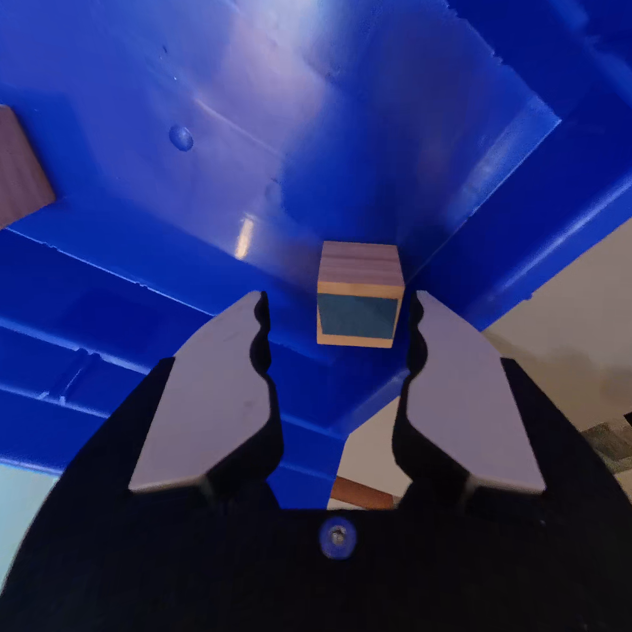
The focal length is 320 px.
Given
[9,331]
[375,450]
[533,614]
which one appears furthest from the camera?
[375,450]

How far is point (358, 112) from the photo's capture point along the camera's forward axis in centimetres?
13.0

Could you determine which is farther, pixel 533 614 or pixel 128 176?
pixel 128 176

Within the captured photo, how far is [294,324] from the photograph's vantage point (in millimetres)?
210

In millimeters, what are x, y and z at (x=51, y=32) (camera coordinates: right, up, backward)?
(-95, 103, -125)

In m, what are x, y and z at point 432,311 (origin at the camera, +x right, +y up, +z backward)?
(0.041, 0.002, -0.106)

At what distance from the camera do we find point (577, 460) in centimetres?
6.0

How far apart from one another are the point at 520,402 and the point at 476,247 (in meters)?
0.090

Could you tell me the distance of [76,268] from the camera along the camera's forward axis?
0.606ft

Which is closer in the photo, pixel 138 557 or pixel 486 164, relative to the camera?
pixel 138 557

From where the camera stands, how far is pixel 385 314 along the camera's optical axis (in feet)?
0.485

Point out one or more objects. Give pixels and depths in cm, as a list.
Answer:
- wooden cube (358, 294): 14.2 cm
- blue bin (125, 63): 12.9 cm
- grey desk (601, 268): 16.7 cm

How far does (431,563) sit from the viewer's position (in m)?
0.044

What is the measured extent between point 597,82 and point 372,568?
13.4cm

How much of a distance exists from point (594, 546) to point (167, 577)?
0.066m

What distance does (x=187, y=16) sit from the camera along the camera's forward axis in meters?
0.118

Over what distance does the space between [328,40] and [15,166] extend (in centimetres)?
13.8

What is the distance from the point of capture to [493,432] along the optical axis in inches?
2.60
